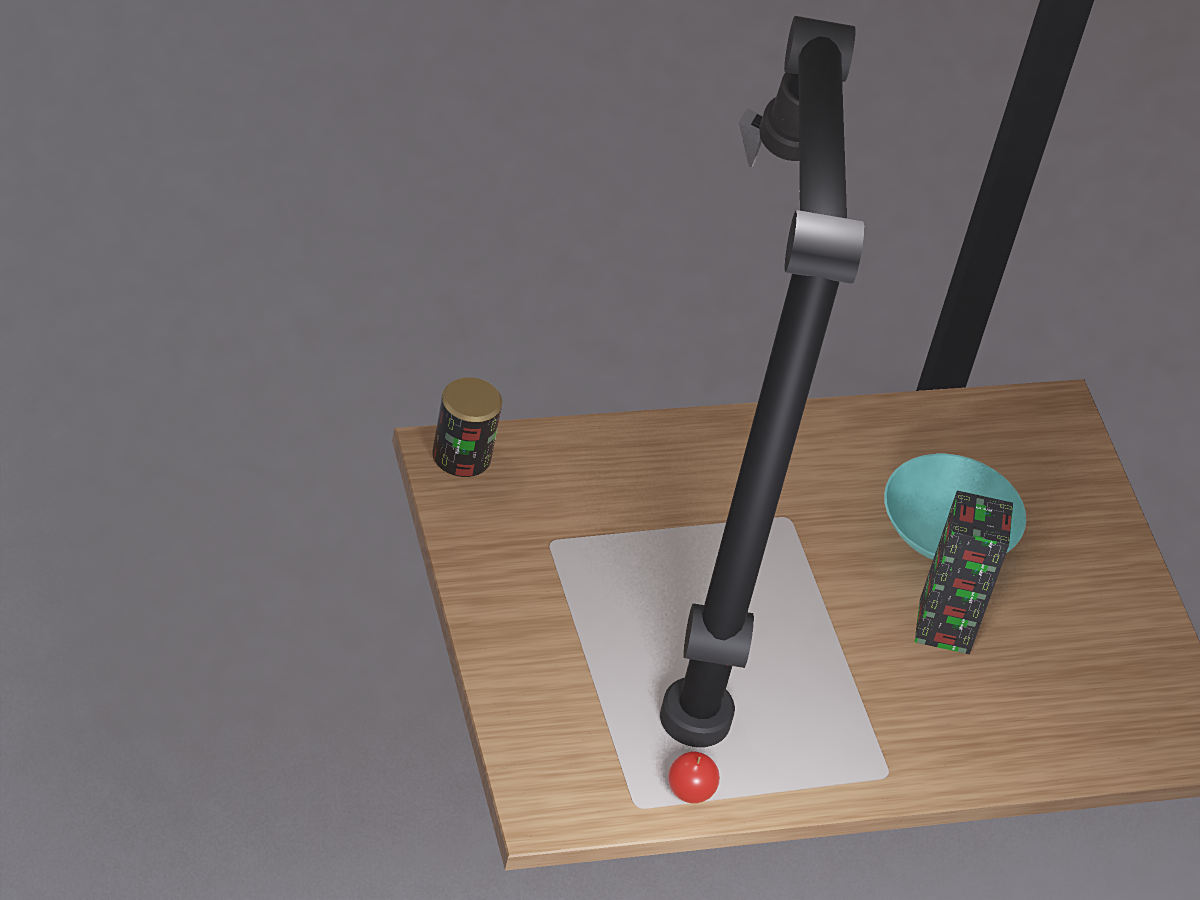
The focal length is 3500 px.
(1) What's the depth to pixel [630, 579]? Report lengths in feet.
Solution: 13.9
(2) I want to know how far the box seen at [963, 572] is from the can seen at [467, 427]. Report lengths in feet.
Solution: 2.0
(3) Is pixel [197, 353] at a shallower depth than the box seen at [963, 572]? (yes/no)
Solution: no
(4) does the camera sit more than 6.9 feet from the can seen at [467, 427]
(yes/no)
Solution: yes
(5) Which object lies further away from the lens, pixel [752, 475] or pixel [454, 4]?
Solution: pixel [454, 4]
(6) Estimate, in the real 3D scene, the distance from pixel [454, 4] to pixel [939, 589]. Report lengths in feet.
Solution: 8.2
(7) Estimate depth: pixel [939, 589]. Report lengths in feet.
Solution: 13.7
